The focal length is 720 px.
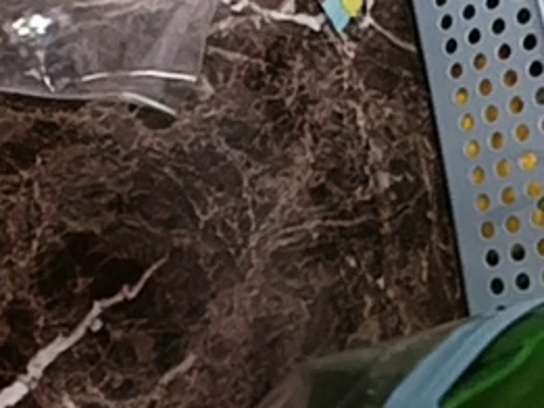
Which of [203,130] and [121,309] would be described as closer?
[121,309]

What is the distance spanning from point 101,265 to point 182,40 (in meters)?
0.097

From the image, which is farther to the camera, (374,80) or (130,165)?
(374,80)

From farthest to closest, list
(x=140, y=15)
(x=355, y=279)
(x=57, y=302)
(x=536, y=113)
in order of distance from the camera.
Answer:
(x=536, y=113)
(x=355, y=279)
(x=140, y=15)
(x=57, y=302)

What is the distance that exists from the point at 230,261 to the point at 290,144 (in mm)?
65

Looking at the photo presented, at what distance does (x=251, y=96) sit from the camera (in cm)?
29.6

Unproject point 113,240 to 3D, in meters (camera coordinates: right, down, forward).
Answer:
(-0.053, 0.011, 0.235)

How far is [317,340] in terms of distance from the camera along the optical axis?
0.949ft

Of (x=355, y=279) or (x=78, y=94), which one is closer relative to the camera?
(x=78, y=94)

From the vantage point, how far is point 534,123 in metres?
0.337

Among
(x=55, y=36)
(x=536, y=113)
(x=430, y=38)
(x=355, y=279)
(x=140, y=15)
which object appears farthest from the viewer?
(x=430, y=38)

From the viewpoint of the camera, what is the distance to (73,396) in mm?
211

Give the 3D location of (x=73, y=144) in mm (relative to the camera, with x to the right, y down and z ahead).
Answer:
(-66, -21, 233)

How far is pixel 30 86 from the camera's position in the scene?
0.225 m

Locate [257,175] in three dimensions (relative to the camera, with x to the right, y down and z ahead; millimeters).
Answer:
(-6, -11, 288)

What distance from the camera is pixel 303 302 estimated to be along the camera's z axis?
29.0 cm

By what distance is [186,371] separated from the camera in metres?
0.242

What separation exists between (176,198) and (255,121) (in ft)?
0.184

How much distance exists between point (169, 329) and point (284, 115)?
0.368ft

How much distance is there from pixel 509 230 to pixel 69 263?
0.224 metres

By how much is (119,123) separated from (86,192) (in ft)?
0.098

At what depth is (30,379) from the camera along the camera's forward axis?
7.98 inches

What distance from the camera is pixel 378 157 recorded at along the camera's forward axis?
1.138ft
